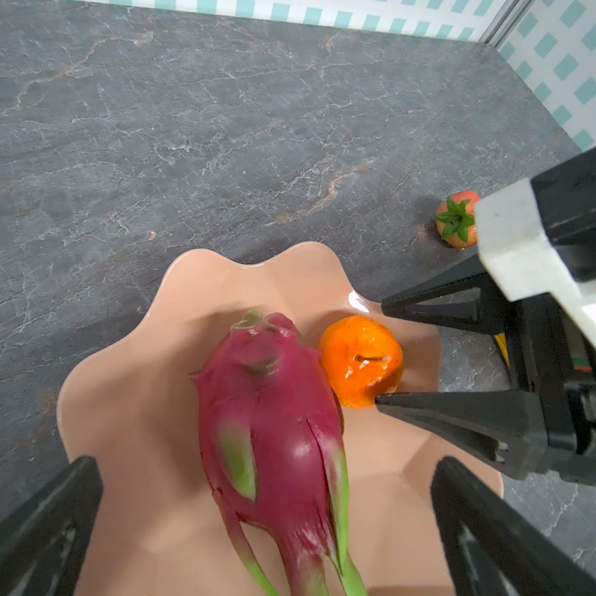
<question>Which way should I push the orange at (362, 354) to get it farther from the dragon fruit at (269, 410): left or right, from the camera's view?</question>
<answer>right</answer>
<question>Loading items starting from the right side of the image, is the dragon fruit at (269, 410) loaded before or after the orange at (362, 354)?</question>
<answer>after</answer>
